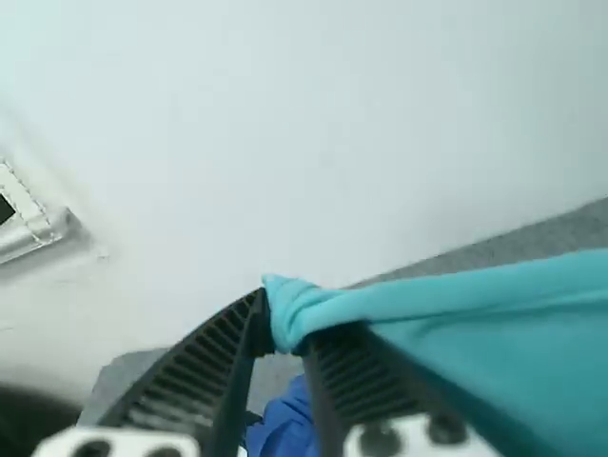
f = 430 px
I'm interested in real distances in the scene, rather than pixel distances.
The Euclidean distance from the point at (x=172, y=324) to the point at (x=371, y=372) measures 64.5 cm.
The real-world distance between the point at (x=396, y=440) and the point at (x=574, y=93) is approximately 58.4 cm.
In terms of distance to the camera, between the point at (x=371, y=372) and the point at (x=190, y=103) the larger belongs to the point at (x=190, y=103).
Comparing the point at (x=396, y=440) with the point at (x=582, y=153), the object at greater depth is the point at (x=582, y=153).
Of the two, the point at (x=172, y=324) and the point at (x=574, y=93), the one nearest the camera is the point at (x=574, y=93).
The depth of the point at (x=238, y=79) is 50.8 cm.
